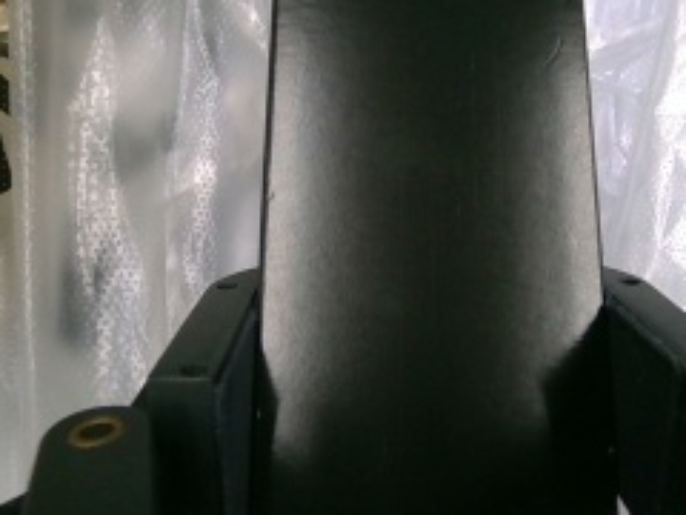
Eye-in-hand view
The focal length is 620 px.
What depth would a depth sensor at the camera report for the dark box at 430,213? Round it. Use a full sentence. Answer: The dark box at 430,213 sits 9 cm from the camera.
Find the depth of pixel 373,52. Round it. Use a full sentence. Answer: Pixel 373,52 lies at roughly 10 cm from the camera.
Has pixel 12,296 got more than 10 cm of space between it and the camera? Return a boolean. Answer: true
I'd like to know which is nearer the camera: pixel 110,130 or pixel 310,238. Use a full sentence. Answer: Of pixel 310,238 and pixel 110,130, the one nearer the lens is pixel 310,238.
